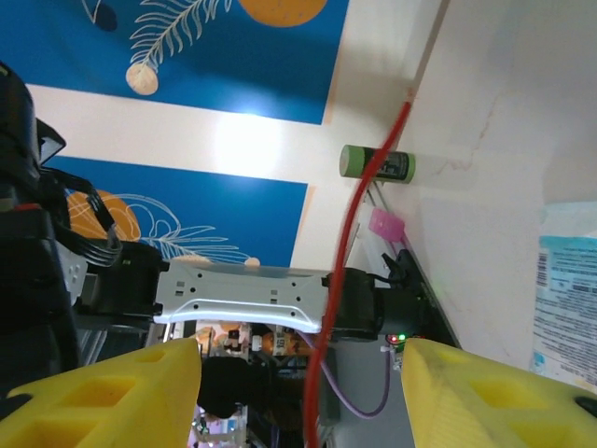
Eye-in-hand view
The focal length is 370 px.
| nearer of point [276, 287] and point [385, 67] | point [276, 287] |
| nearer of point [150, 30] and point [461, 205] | point [461, 205] |
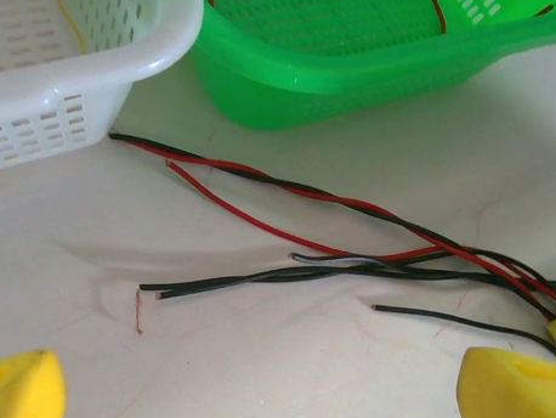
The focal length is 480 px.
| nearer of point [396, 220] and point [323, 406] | point [323, 406] |
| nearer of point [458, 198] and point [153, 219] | point [153, 219] |
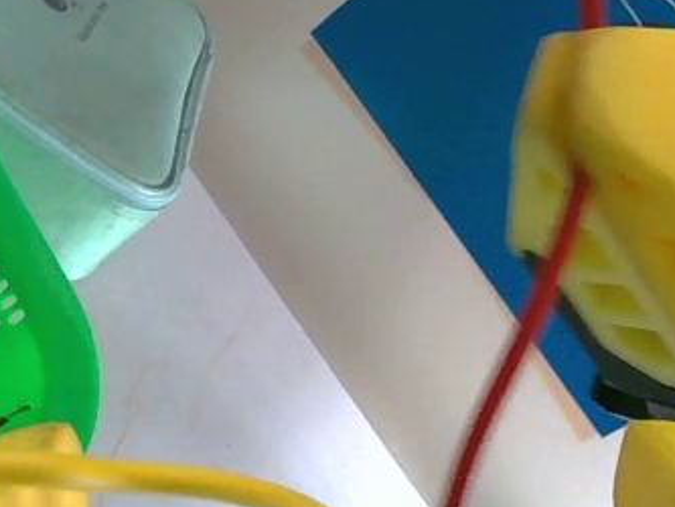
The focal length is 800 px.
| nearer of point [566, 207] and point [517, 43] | point [566, 207] |
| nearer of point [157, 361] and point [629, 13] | point [157, 361] |
